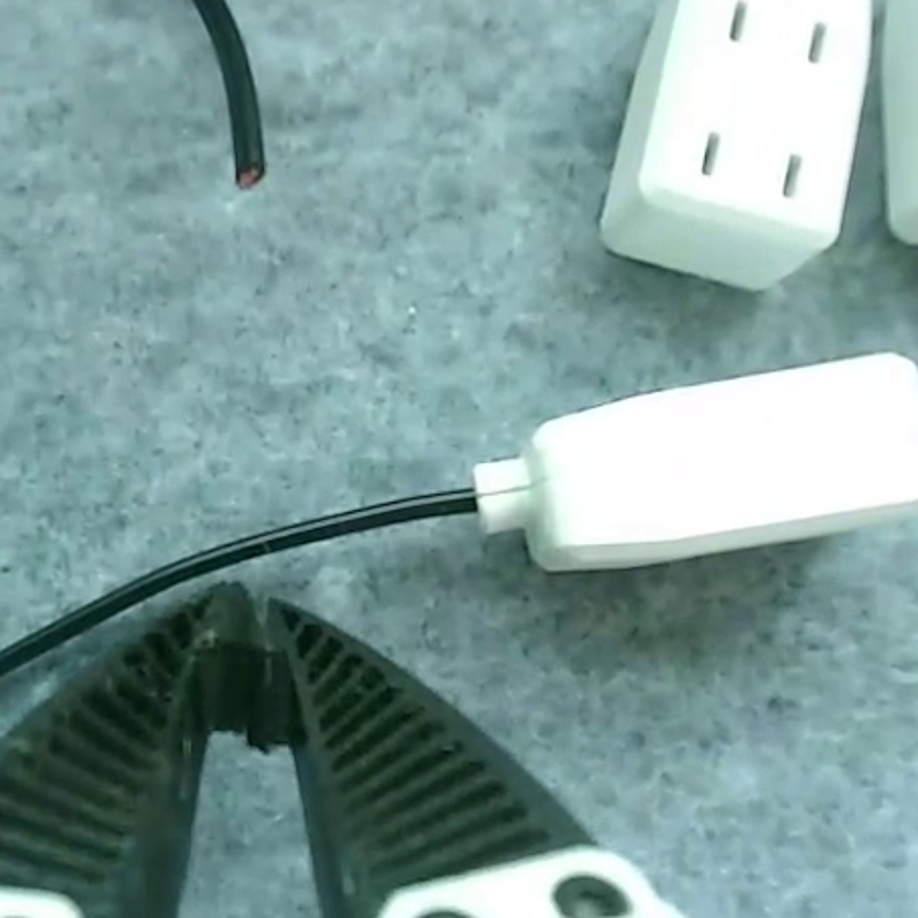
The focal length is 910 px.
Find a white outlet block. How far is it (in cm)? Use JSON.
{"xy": [742, 108], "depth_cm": 13.2}
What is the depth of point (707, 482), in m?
0.118
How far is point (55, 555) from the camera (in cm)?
14.1
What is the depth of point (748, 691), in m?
0.136
